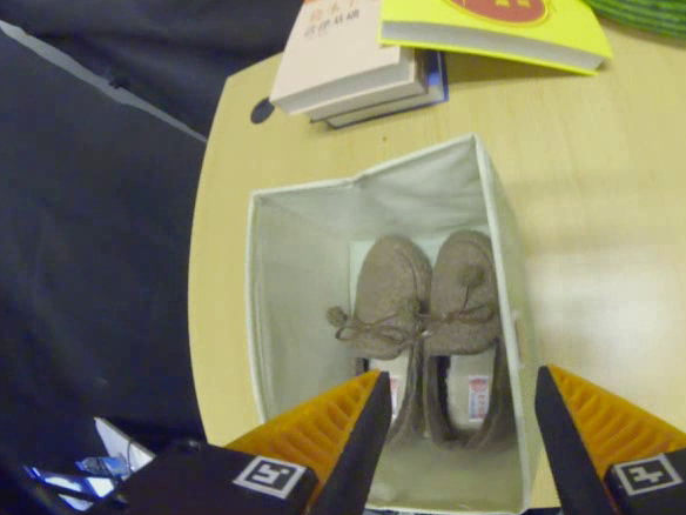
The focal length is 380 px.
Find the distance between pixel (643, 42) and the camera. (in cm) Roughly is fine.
31 cm
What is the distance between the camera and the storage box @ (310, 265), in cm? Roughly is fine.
37 cm
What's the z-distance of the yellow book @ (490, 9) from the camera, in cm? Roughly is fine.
31 cm
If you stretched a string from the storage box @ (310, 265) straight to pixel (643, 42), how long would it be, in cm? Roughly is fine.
52 cm
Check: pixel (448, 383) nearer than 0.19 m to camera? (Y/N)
N
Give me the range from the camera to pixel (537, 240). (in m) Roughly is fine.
0.35 m
